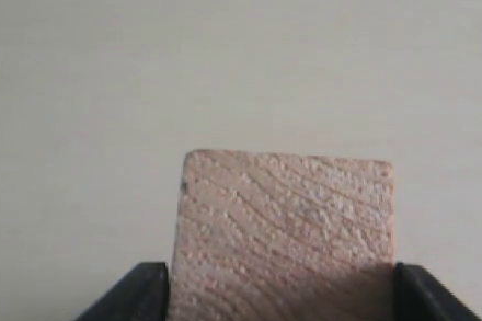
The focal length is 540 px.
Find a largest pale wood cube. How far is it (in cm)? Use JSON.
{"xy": [279, 288], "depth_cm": 10.8}
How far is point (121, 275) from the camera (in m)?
0.424
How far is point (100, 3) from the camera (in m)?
0.504
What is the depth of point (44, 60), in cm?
48.0
